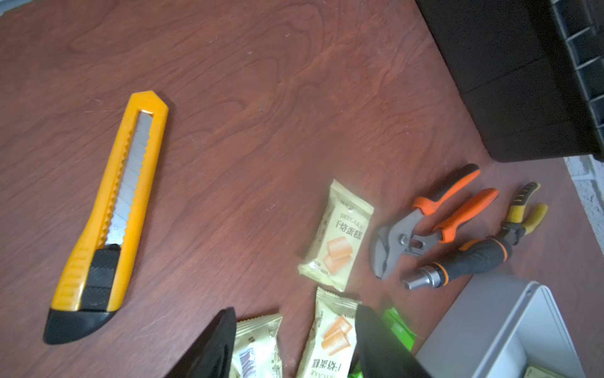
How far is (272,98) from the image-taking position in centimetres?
18.8

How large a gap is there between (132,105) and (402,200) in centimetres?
25.6

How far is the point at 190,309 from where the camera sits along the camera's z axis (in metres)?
0.159

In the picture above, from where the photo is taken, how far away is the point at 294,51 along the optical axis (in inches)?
7.80

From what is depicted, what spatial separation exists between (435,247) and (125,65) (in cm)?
34.0

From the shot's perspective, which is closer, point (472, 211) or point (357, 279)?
point (357, 279)

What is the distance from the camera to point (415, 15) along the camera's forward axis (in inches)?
10.09

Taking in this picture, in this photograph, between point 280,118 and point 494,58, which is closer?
point 280,118

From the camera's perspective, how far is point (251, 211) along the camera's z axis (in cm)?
17.8

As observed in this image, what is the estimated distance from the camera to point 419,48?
25.7 centimetres

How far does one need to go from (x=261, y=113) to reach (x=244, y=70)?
0.036m

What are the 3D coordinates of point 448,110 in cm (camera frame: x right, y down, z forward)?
(19.4, -10.0, 27.2)

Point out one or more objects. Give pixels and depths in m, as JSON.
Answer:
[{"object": "yellow utility knife", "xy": [108, 213], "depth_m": 0.134}]

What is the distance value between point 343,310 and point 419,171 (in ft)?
0.559

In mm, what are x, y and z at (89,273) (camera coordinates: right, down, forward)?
(-126, 45, 127)

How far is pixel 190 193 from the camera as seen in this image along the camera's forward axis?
0.162m

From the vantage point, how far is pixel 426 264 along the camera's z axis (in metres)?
0.248

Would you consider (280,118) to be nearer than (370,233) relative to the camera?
Yes
